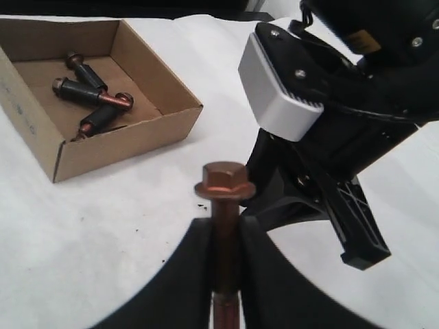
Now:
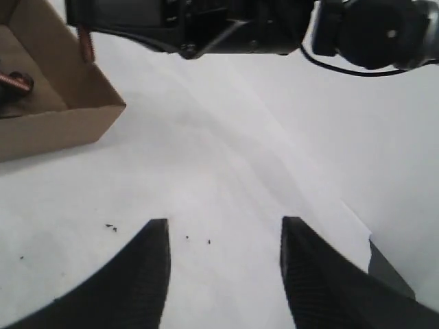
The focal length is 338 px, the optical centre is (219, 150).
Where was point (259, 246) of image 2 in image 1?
hidden
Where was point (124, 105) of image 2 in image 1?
[201, 106]
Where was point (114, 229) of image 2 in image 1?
[205, 208]
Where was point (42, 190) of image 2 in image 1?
[147, 180]
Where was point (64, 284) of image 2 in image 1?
[168, 250]
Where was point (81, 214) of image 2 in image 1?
[177, 197]
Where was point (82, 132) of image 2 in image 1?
[172, 133]
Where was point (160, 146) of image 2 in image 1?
[240, 136]
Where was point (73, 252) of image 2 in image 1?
[173, 226]
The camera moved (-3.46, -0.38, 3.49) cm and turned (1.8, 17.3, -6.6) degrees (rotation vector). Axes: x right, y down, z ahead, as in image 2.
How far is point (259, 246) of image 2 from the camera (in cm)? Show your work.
Same point in image 1: hidden, so can't triangulate
Depth ≈ 40.1 cm
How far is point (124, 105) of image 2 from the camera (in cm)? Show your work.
Same point in image 1: (201, 106)
Lens distortion: small
Without the rotation = (201, 106) rotated by (-1.8, -17.3, 6.6) degrees = (99, 106)
Shift in x = 99 - 124 = -25 px
Pixels from centre = 99 - 219 = -120 px
Depth = (focal length × move right - pixels from centre × move ahead) / shift = (338 × (-3.46) - (-120) × 3.49) / (-25) = (-1169.48 - (-418.8)) / (-25) = -750.68 / (-25) = 30.0 cm
